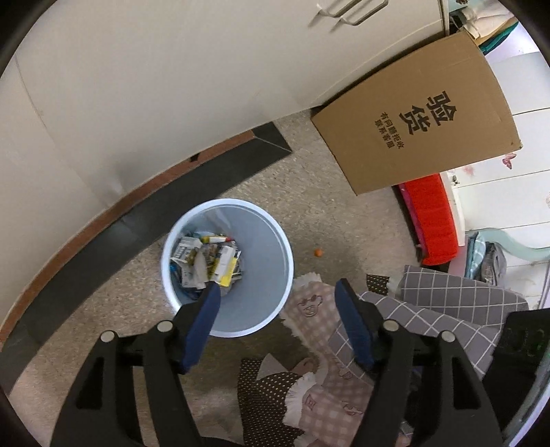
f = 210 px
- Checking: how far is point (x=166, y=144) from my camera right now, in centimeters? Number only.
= 35.4
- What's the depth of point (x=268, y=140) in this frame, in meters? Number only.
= 0.744
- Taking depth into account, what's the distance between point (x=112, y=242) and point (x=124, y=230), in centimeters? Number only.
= 5.0
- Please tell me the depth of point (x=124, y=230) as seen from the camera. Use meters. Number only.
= 0.469
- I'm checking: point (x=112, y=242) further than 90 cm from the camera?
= No
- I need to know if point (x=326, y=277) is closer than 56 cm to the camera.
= No
